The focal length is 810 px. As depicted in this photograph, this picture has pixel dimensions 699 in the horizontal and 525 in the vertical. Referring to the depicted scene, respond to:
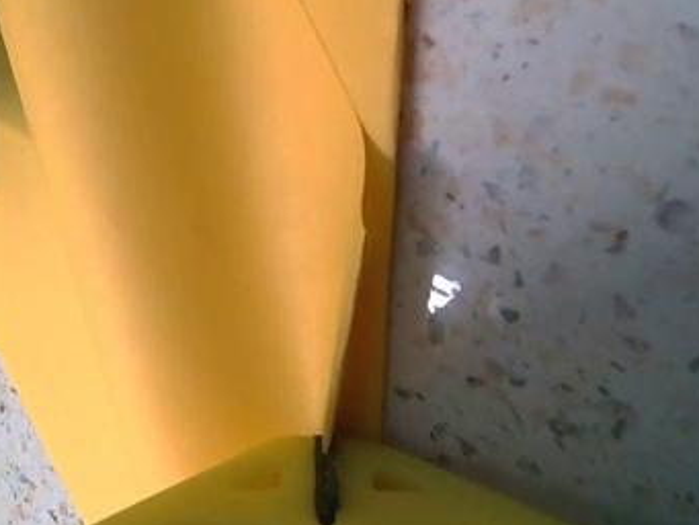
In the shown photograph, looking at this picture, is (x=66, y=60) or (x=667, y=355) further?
(x=66, y=60)

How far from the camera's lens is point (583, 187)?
69 mm

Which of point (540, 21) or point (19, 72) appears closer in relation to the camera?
point (540, 21)

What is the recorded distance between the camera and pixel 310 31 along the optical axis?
7.7 cm

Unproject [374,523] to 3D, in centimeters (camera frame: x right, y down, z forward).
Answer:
(0.2, 2.3, 7.3)

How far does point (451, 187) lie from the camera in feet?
0.25

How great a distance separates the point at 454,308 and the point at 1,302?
9.0cm

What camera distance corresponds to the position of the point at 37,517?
0.509 feet

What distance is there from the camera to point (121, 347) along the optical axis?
4.23 inches

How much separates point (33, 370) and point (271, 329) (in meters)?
0.06

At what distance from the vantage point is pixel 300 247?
8.7cm

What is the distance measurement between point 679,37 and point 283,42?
1.48 inches

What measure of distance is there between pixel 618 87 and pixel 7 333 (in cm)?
11.3

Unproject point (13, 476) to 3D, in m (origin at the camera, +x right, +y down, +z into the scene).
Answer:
(-0.065, 0.041, 0.157)

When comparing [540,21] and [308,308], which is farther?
[308,308]

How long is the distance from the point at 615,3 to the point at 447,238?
0.03 metres

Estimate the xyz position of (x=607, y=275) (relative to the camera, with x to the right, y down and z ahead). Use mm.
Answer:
(22, 1, 70)

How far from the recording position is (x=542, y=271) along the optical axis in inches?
2.89

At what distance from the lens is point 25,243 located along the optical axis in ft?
0.41

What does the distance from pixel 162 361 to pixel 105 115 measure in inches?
1.26

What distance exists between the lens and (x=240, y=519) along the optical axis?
0.240 feet
